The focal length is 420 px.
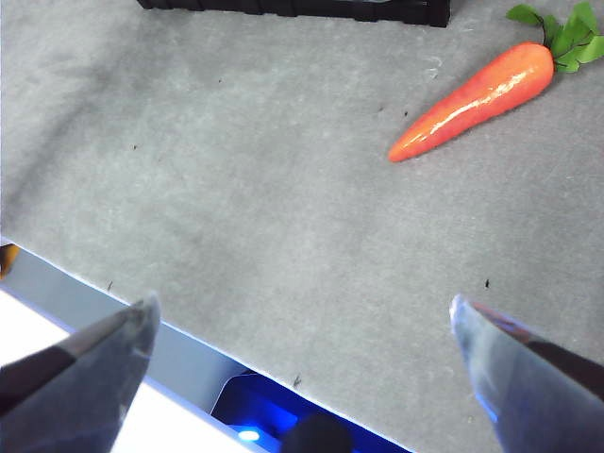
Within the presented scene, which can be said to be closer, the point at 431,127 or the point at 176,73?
the point at 431,127

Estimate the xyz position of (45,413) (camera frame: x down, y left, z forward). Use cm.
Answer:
(3.6, 5.0, 8.1)

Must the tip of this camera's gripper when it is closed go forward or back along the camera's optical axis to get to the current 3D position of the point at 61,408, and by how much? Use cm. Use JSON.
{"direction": "back", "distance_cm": 4.9}

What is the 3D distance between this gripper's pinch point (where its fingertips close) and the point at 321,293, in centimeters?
22.3

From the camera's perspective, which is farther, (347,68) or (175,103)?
(175,103)

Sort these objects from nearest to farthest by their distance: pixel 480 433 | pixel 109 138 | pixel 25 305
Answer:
pixel 480 433 → pixel 25 305 → pixel 109 138

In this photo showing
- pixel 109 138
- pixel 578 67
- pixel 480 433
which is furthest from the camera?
pixel 109 138

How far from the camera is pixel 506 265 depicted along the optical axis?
315 millimetres

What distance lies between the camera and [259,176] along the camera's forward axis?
41.2cm

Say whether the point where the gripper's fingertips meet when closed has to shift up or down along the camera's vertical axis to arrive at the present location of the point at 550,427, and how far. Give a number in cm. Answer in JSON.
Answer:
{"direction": "down", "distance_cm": 1.7}

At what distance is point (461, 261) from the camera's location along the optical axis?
0.326 meters

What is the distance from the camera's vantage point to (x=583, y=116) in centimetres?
33.2

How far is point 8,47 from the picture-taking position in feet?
2.121

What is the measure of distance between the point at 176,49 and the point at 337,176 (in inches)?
11.10

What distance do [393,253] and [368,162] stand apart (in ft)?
0.287

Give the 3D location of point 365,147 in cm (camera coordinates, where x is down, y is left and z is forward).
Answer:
(-7.0, -5.1, 38.6)

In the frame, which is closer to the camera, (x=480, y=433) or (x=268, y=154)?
(x=480, y=433)

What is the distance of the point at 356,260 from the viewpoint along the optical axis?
35.3 cm

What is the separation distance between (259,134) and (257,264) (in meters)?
0.136

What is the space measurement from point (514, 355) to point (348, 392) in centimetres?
23.9

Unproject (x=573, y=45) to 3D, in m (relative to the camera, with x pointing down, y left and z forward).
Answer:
(-0.138, -0.203, 0.328)

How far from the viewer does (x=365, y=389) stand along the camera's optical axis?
0.318 m

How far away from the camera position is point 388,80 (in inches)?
15.86

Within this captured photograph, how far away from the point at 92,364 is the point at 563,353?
0.106 metres

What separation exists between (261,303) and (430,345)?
5.62 inches

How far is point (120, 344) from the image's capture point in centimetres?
10.5

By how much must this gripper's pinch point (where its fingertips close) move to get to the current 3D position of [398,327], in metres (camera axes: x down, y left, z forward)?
(0.052, -0.068, 0.191)
